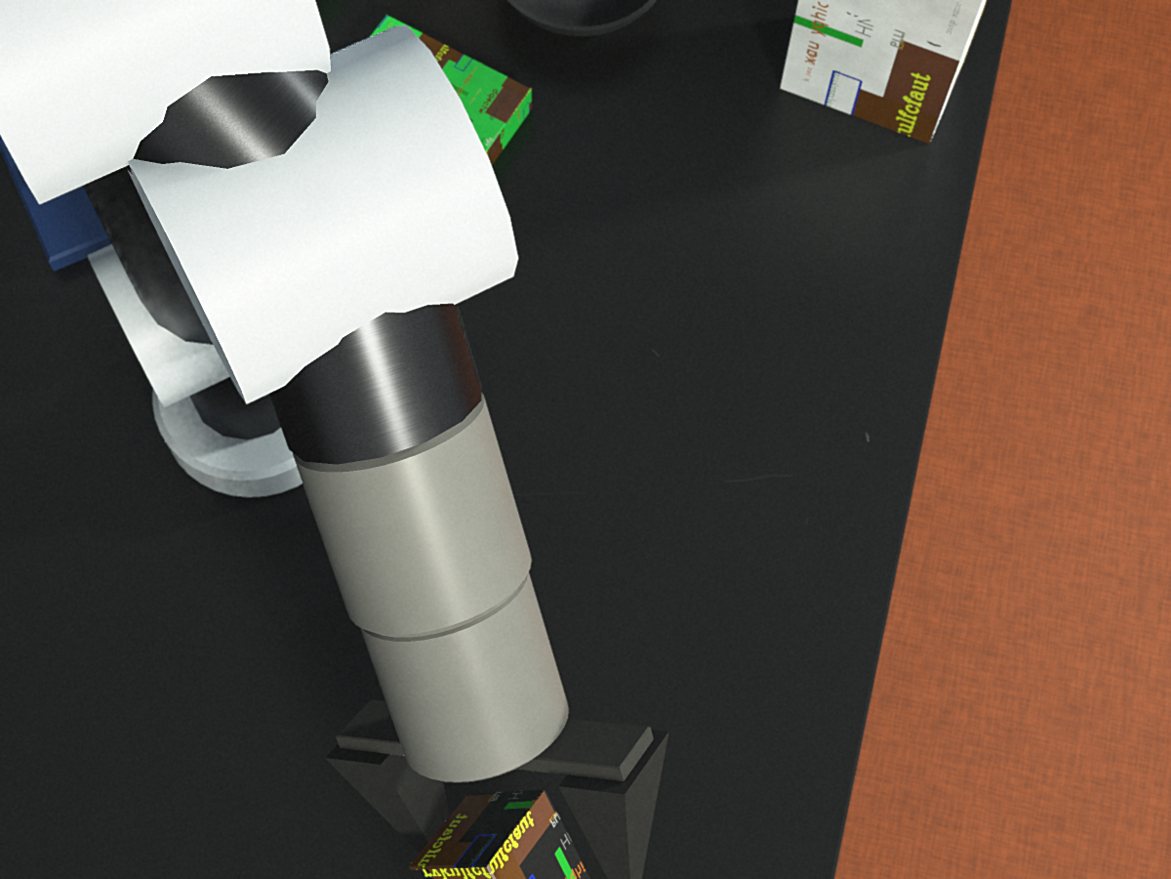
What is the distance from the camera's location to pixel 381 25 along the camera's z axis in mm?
1096

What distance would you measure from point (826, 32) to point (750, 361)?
0.20 meters

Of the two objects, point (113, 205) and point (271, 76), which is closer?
point (271, 76)

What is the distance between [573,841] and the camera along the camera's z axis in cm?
92.8

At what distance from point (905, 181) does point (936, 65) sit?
0.09m

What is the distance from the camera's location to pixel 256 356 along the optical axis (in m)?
0.50

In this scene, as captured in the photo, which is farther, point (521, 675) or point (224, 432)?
point (224, 432)

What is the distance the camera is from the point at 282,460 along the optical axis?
38.25 inches

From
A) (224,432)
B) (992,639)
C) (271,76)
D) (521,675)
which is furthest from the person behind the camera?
(992,639)

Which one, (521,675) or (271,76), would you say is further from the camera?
(521,675)

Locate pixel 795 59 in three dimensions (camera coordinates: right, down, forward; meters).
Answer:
(0.132, -0.239, 1.076)

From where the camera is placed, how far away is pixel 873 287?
105.7 cm

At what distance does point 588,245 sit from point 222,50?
23.77 inches

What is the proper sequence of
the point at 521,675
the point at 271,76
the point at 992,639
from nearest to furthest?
the point at 271,76
the point at 521,675
the point at 992,639

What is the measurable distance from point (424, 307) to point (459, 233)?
0.095 ft

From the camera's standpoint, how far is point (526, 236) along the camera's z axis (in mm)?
1067

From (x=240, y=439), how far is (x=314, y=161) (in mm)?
511

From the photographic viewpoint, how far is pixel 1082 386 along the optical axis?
6.161ft

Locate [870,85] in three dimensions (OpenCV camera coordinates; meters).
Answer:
(0.178, -0.220, 1.068)

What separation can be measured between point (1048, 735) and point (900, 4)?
967 millimetres

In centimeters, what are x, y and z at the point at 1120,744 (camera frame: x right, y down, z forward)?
(54.0, 30.8, 172.9)

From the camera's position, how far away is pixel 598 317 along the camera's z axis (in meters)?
1.05

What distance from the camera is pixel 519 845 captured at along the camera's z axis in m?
0.62
